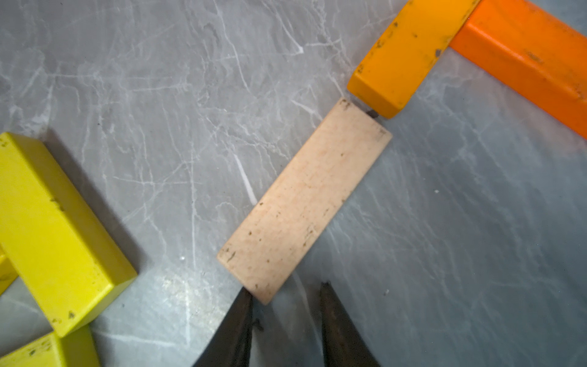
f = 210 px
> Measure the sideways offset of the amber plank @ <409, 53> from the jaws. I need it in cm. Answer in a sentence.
Taken left-right from the claw, the amber plank @ <409, 53> is located 6.0 cm to the right.
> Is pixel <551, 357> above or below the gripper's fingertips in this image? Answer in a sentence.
Pixel <551, 357> appears below the gripper's fingertips in the image.
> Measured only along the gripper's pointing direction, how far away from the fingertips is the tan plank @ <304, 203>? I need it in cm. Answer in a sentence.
The approach depth from the fingertips to the tan plank @ <304, 203> is about 1.7 cm.
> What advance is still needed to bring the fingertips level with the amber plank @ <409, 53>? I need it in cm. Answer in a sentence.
The approach depth from the fingertips to the amber plank @ <409, 53> is about 5.5 cm.
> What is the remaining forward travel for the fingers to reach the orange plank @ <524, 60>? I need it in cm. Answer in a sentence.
The gripper's remaining advance to be level with the orange plank @ <524, 60> is 5.2 cm.
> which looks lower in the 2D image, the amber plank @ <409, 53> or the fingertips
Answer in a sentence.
In the 2D image, the fingertips appear lower than the amber plank @ <409, 53>.
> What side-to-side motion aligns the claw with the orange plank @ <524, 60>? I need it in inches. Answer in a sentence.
To be in line with the orange plank @ <524, 60>, the fingertips should slide 4.5 in to the right.
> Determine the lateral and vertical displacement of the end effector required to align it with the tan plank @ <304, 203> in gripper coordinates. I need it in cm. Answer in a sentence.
The in-plane displacement from the gripper axis to the tan plank @ <304, 203> amounts to 0.7 cm to the right and 3.7 cm up.
